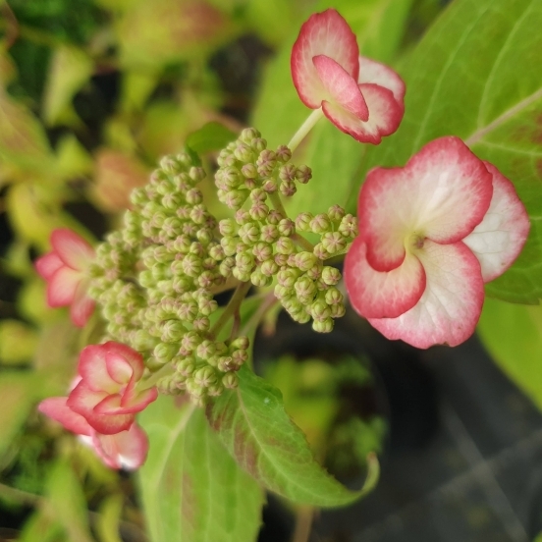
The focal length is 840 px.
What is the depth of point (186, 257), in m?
0.144
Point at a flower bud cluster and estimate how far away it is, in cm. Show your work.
Pixel: (169, 284)
Edges: (161, 160), (192, 400)
Apparent size = √((192 − 161)² + (400 − 160)²) = 242 px
Actual size ≈ 4.3 cm
Depth = focal length × actual size / apparent size = 840 × 4.3 / 242 = 14.9 cm
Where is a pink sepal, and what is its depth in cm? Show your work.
Pixel: (500, 229)
Edges: (491, 280), (507, 179)
Apparent size = √((507 − 491)² + (280 − 179)²) = 102 px
Actual size ≈ 1.6 cm
Depth = focal length × actual size / apparent size = 840 × 1.6 / 102 = 13.2 cm
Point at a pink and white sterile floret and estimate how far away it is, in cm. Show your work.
Pixel: (433, 243)
Edges: (390, 337), (472, 154)
Apparent size = √((472 − 390)² + (337 − 154)²) = 201 px
Actual size ≈ 2.9 cm
Depth = focal length × actual size / apparent size = 840 × 2.9 / 201 = 12.1 cm
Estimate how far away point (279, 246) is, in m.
0.137
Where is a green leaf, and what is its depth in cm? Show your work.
Pixel: (276, 445)
Edges: (221, 396), (345, 504)
Apparent size = √((345 − 221)² + (504 − 396)²) = 164 px
Actual size ≈ 2.8 cm
Depth = focal length × actual size / apparent size = 840 × 2.8 / 164 = 14.3 cm
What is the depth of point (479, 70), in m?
0.153
